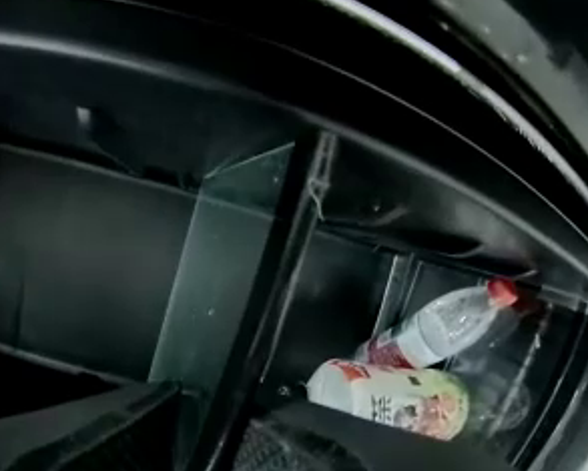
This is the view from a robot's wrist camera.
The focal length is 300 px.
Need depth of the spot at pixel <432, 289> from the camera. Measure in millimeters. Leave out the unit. 431
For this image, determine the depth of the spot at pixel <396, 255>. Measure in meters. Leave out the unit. 0.482
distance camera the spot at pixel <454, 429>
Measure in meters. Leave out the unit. 0.300
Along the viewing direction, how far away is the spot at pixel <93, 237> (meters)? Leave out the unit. 0.308
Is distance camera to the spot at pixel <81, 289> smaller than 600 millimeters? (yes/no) yes
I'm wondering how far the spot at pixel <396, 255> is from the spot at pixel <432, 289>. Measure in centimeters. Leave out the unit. 7.7
